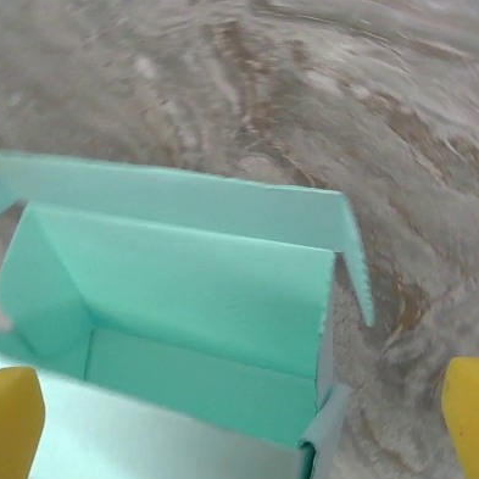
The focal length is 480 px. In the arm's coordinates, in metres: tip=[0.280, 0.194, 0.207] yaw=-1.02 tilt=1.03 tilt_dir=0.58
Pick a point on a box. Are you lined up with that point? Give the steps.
Box: at (174, 289)
Where the gripper would land if it went straight down: (253, 433)
Gap right in the image ≈ -0.036 m
Gap up in the image ≈ 0.071 m
Image right, in the arm's axes = (cos(yaw), sin(yaw)) = (cos(-1.02), sin(-1.02)) = (0.523, -0.852)
Image up, in the arm's axes = (-sin(yaw), cos(yaw)) = (0.852, 0.523)
Move = gap right × image right + gap up × image up = -0.036 × (0.523, -0.852) + 0.071 × (0.852, 0.523) = (0.042, 0.068) m
Target = tip + move = (0.280, 0.194) + (0.042, 0.068) = (0.322, 0.262) m
Length of the move = √(0.042² + 0.068²) = 0.080 m
Lined up (within 0.02 m)? 0.080 ≥ 0.02, so no
